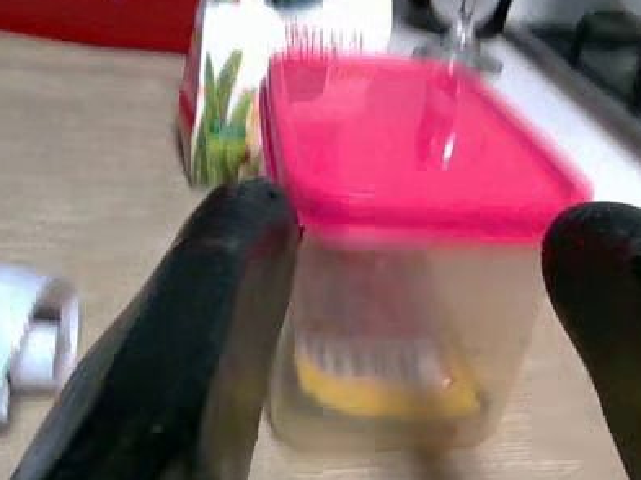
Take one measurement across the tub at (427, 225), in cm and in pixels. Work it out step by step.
Actual size ≈ 10.5 cm
Edge pixels: (423, 59), (433, 442)
Apparent size = √((433 − 423)² + (442 − 59)²) = 383 px
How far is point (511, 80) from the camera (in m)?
0.458
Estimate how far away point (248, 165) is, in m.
0.243
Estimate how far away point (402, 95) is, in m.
0.179
